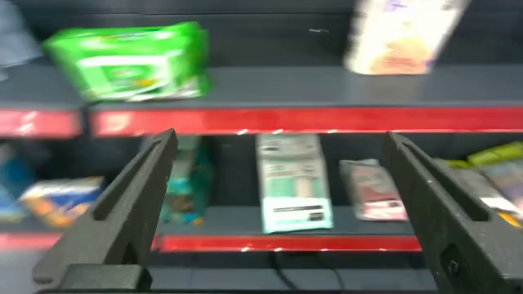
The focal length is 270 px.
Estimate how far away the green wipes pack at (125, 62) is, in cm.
41.6
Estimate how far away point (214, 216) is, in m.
0.80
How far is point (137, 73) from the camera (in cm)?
40.7
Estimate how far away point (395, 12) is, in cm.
42.0
